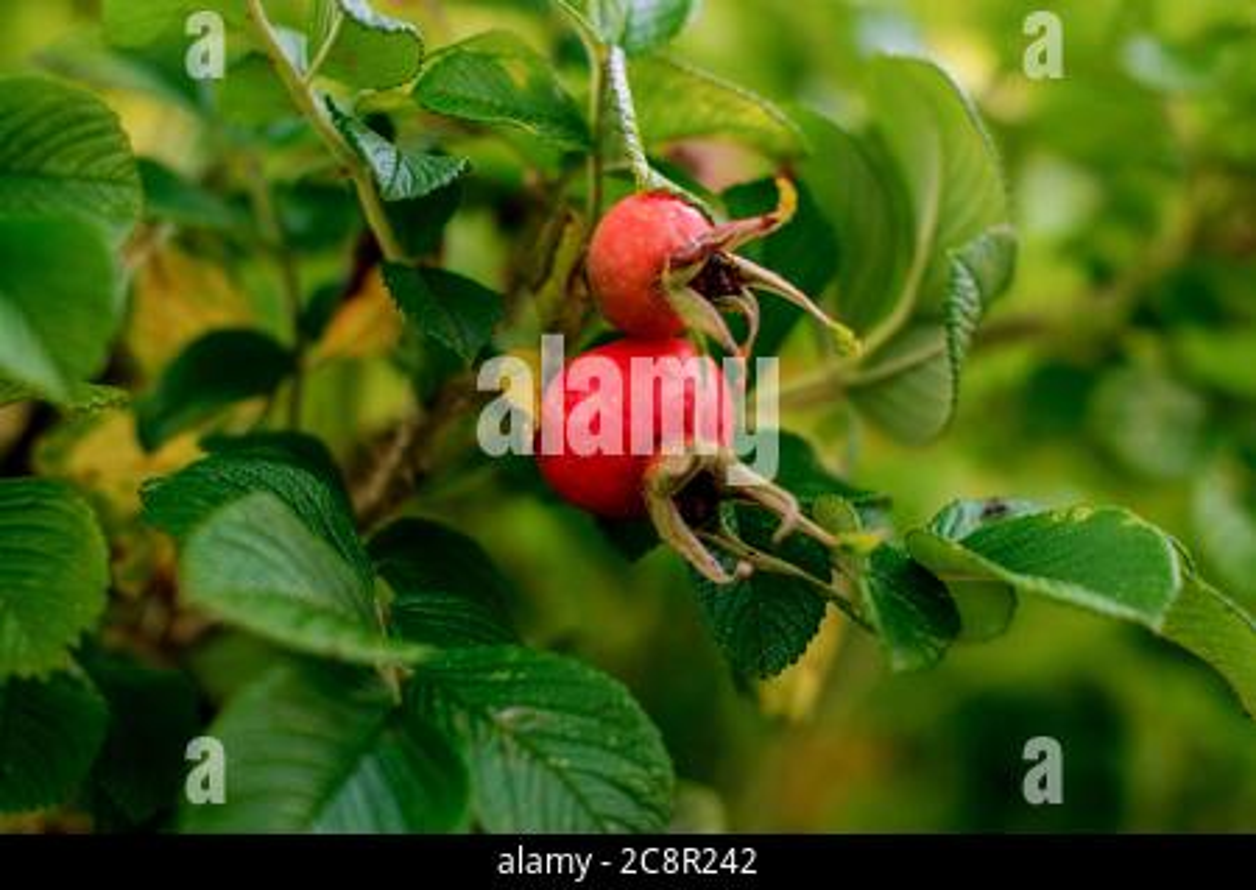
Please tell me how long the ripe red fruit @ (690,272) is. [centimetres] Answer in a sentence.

In the real world, the longest dimension of the ripe red fruit @ (690,272) is about 3.4 centimetres.

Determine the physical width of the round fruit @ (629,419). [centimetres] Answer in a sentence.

To grasp the round fruit @ (629,419), the gripper must open about 2.6 centimetres.

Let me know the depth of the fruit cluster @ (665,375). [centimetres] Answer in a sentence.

In camera coordinates, the fruit cluster @ (665,375) has a depth of 30.8 centimetres.

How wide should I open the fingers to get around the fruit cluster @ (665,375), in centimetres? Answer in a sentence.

Width-wise, the fruit cluster @ (665,375) comes in at 3.6 centimetres.

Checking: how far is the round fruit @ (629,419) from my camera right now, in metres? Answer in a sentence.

The camera sees the round fruit @ (629,419) at a depth of 0.306 metres.

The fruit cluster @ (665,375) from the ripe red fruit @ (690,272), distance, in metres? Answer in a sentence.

Between the fruit cluster @ (665,375) and the ripe red fruit @ (690,272), the distance is 0.013 metres.

